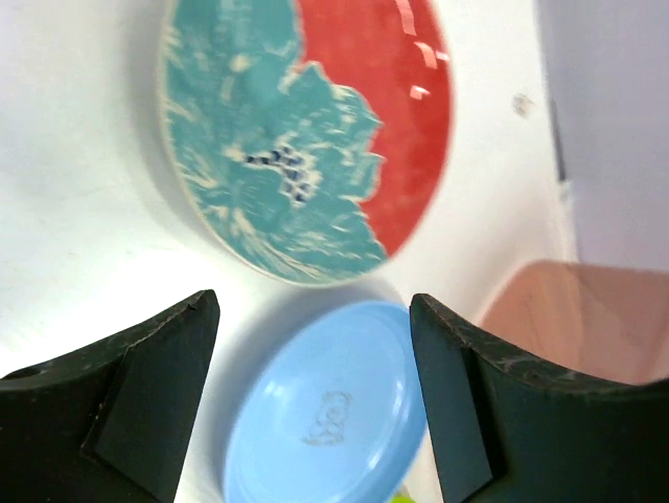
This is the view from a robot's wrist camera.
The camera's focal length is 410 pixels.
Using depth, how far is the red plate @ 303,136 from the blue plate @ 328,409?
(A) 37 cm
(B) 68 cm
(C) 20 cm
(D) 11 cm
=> C
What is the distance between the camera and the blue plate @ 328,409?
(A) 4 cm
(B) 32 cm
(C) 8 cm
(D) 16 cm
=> B
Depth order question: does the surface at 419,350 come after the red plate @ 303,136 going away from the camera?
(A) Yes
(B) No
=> B
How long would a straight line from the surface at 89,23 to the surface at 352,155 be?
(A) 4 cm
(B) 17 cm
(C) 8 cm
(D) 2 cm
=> B
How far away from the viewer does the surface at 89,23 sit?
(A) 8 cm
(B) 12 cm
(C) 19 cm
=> C
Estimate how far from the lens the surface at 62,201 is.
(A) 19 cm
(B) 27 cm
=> A
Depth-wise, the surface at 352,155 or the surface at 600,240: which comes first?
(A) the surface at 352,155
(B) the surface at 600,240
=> A
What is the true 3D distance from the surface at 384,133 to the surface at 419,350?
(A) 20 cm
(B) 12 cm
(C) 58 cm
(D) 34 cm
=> A
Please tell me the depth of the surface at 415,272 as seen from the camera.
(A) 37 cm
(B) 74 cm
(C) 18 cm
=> A
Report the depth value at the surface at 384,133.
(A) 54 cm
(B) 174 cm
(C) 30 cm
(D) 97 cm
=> C
